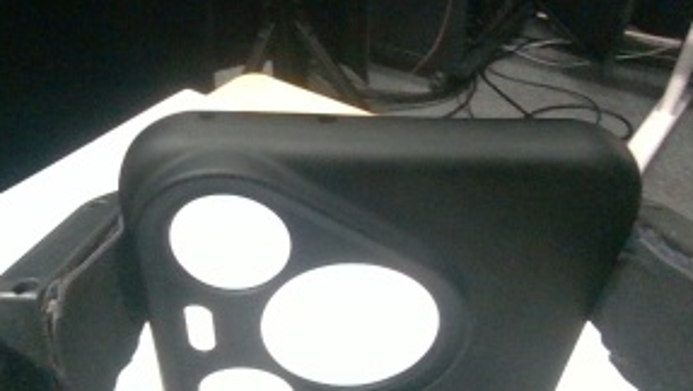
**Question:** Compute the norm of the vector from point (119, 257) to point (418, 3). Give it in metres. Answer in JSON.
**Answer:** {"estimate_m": 1.57}

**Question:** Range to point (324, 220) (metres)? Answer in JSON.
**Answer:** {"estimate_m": 0.07}

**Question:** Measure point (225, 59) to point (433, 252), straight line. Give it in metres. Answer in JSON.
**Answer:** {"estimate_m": 1.57}

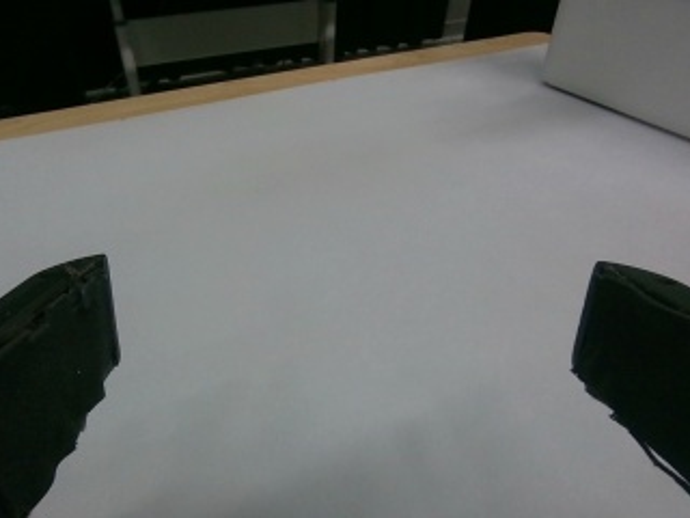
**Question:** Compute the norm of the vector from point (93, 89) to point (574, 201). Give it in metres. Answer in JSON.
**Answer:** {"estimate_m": 2.00}

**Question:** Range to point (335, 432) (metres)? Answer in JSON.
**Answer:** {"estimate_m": 0.17}

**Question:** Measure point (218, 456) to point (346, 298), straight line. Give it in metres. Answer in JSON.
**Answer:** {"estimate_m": 0.09}

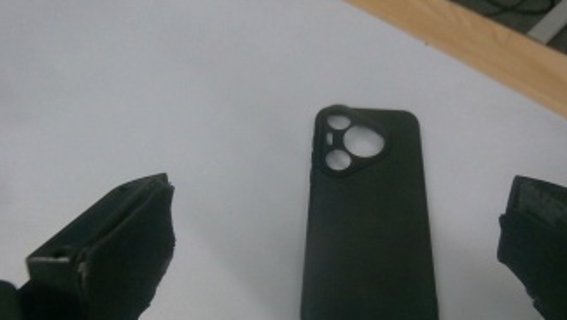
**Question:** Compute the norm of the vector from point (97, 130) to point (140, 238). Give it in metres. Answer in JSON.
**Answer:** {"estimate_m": 0.27}

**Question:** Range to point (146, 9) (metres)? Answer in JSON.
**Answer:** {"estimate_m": 0.38}

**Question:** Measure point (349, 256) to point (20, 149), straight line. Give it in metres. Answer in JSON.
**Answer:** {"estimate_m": 0.26}

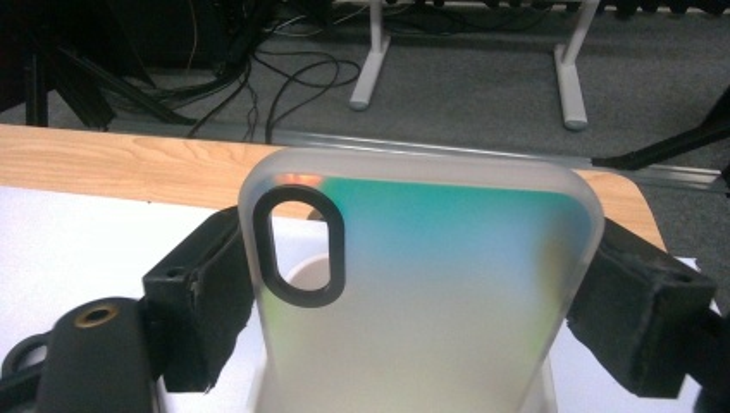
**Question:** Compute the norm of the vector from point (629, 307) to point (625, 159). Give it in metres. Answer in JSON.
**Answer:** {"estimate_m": 1.28}

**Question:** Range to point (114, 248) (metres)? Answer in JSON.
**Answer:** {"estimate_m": 0.28}

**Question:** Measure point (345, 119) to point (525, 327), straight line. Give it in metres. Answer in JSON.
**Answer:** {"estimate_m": 1.33}

